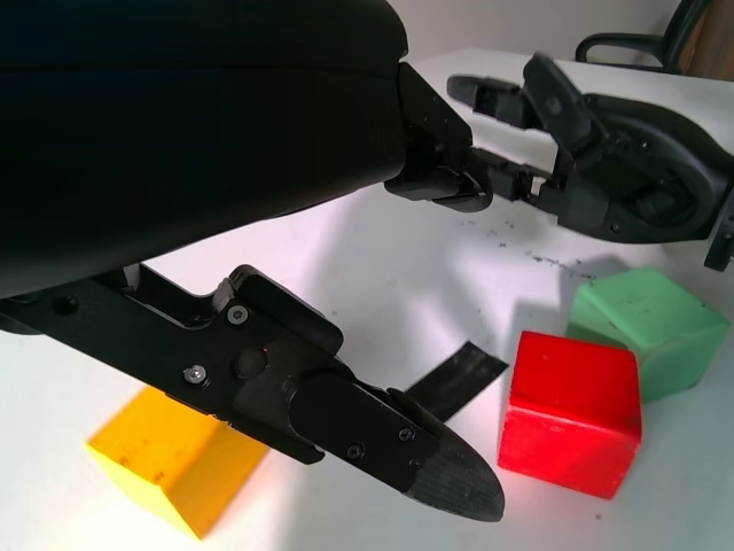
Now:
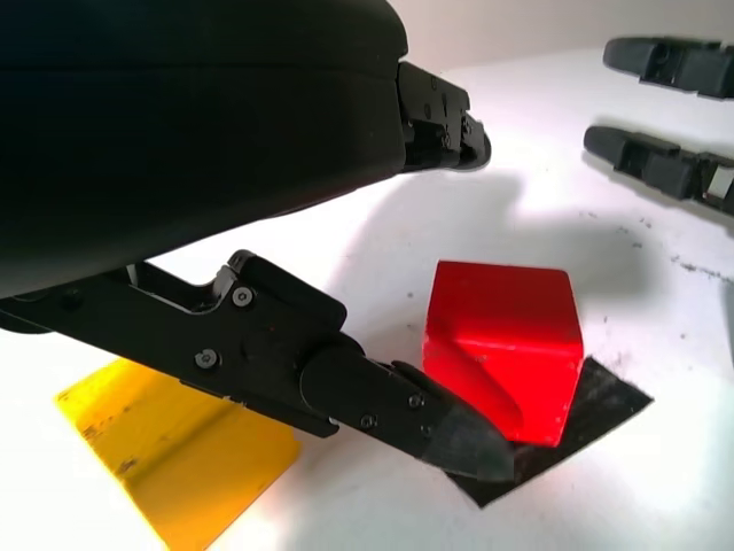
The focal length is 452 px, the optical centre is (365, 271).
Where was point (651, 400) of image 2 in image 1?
[506, 367]
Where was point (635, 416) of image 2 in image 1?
[495, 381]
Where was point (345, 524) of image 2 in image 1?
[300, 494]
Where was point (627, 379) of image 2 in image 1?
[491, 355]
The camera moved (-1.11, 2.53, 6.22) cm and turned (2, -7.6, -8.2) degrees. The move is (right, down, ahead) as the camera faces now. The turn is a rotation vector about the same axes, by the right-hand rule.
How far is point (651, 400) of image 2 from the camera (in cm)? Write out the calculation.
Match in image 1: (506, 367)
Lens distortion: small
Without the rotation = (506, 367) rotated by (-2, 7.6, 8.2) degrees = (559, 414)
Shift in x = 559 − 651 = -92 px
Pixels from centre = 559 − 365 = 194 px
Depth = (focal length × move right − pixels from centre × move ahead) ÷ shift = (452 × (-1.11) − 194 × 6.22) ÷ (-92) = (-501.72 − 1206.68) ÷ (-92) = -1708.4 ÷ (-92) = 18.6 cm
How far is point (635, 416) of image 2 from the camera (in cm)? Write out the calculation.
Match in image 1: (495, 381)
Lens distortion: small
Without the rotation = (495, 381) rotated by (-2, 7.6, 8.2) degrees = (545, 426)
Shift in x = 545 − 635 = -90 px
Pixels from centre = 545 − 365 = 180 px
Depth = (focal length × move right − pixels from centre × move ahead) ÷ shift = (452 × (-1.11) − 180 × 6.22) ÷ (-90) = (-501.72 − 1119.6) ÷ (-90) = -1621.32 ÷ (-90) = 18.0 cm
